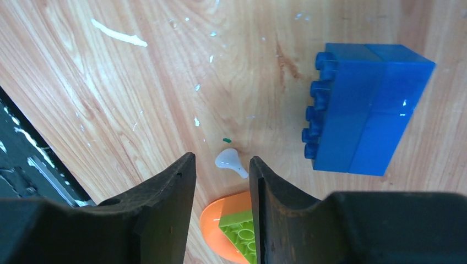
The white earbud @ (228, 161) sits 0.8 in from the gripper's fingertips.
